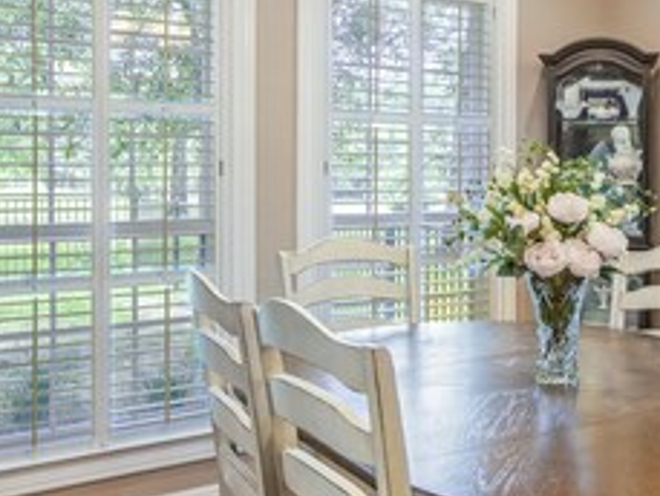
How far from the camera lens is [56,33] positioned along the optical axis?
3.33m

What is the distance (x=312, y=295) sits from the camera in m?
2.92

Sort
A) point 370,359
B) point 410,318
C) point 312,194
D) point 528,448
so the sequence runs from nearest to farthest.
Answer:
1. point 370,359
2. point 528,448
3. point 410,318
4. point 312,194

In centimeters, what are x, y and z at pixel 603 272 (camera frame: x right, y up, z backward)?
(63, -6, -202)

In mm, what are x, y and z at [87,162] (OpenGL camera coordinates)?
(-804, 303, -3393)

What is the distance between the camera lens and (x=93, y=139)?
339 centimetres

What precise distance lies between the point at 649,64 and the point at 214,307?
9.21 ft

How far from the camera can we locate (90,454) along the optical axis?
3.47m

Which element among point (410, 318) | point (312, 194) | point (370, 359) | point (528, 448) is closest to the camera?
point (370, 359)

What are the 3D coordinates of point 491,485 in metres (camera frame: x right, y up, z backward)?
(0.26, -0.38, -1.44)

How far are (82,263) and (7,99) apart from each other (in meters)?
0.60

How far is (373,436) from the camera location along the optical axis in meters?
1.35

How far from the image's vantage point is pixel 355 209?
150 inches

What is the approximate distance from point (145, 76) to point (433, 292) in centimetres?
147

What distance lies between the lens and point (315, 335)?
1.48m

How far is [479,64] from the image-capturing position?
4.04 m

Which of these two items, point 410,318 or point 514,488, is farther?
point 410,318

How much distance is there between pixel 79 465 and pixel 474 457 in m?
2.20

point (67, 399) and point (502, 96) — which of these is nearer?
point (67, 399)

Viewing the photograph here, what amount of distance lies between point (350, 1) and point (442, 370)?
6.62 ft

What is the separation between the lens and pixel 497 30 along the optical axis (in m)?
4.06

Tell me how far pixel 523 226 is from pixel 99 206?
1887 mm
